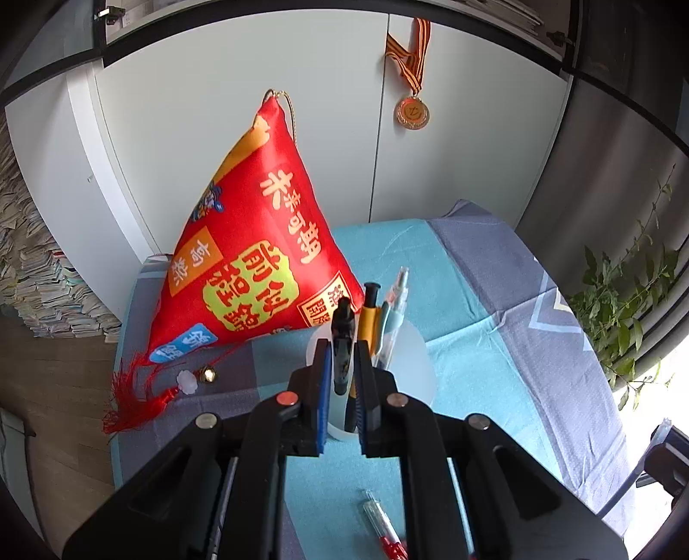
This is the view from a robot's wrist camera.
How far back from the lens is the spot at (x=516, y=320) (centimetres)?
26.1cm.
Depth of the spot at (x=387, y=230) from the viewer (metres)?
The depth is 0.349m.
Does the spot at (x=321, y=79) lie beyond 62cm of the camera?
no
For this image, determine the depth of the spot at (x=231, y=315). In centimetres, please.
Roughly 16.7cm from the viewpoint.
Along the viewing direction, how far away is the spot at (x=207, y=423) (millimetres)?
62mm from the camera.
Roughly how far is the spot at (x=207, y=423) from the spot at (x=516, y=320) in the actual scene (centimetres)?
That's roughly 31.2cm.
